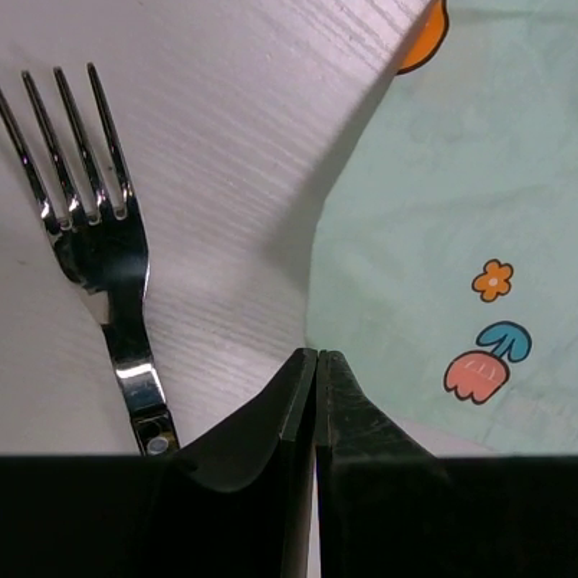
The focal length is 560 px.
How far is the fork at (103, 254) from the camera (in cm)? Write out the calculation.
True span: about 2.4 cm
Endpoints: (63, 270), (146, 238)
Apparent span = sqrt((146 - 63)^2 + (270 - 238)^2) = 89 px
Depth = focal length * true span / apparent span = 560 * 2.4 / 89 = 15.1 cm
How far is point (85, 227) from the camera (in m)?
0.151
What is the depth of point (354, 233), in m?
0.182
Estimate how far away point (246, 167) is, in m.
0.161
